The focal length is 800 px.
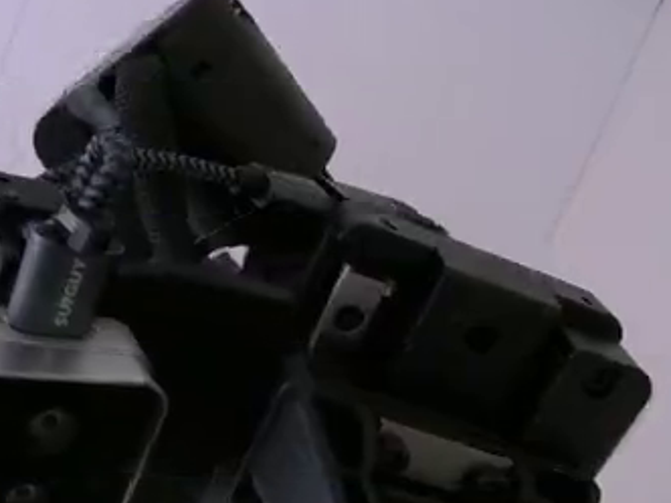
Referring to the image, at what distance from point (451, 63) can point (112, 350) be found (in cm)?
74.2

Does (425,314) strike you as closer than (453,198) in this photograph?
Yes

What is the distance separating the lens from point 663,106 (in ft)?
2.559

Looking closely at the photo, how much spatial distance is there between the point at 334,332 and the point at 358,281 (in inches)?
0.46

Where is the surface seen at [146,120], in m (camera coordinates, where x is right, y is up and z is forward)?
(-0.048, 0.033, 0.197)

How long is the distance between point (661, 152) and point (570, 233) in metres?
0.134

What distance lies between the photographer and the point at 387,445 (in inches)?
5.71

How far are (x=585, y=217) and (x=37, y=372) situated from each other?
773 mm

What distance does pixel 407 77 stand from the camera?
0.834m

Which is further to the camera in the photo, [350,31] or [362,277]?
[350,31]

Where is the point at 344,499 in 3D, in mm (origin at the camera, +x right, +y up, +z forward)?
(1, -41, 129)

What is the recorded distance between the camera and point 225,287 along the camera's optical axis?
16.3 cm

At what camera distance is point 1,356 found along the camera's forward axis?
0.427 feet

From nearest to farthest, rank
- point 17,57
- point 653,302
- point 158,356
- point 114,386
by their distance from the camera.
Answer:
point 114,386, point 158,356, point 653,302, point 17,57

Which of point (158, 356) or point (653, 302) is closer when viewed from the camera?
point (158, 356)

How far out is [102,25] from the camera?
777 millimetres

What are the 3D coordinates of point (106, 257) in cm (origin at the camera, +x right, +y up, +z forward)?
(-4.1, -0.1, 13.8)

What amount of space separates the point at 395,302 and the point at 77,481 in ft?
0.232

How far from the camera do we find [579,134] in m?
0.870

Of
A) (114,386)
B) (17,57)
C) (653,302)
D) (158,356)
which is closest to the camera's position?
(114,386)

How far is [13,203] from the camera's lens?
0.152 meters

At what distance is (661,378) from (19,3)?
0.669 metres

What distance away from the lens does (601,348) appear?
15.6 cm
